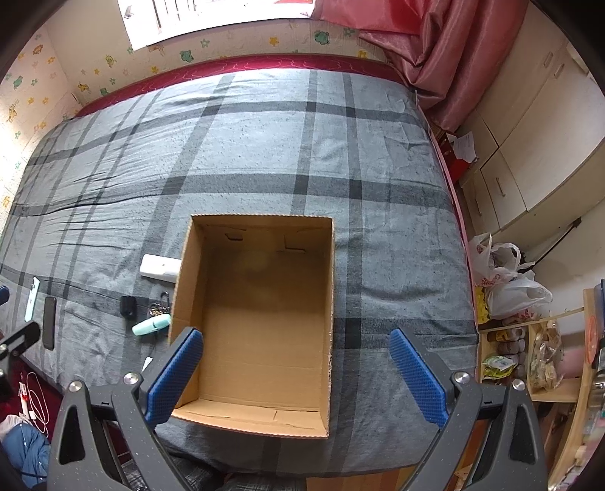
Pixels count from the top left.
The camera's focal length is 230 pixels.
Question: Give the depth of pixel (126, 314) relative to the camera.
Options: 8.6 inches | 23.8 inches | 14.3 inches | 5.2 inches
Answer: 14.3 inches

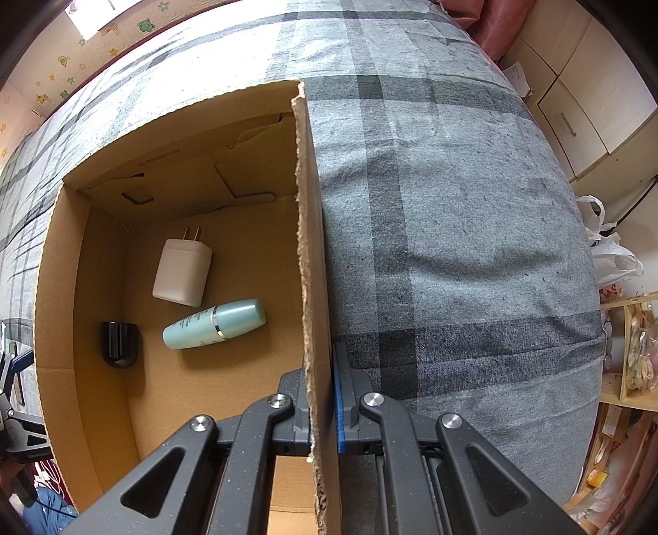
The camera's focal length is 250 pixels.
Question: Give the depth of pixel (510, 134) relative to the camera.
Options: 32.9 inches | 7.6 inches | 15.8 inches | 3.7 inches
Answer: 7.6 inches

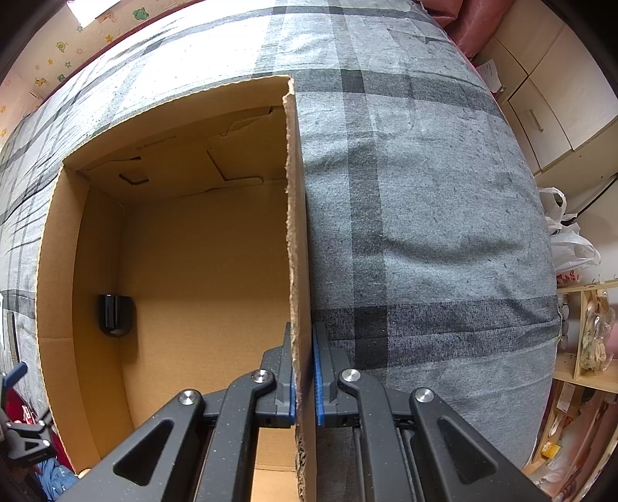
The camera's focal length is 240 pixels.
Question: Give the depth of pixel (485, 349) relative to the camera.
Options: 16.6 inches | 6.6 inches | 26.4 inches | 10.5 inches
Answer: 6.6 inches

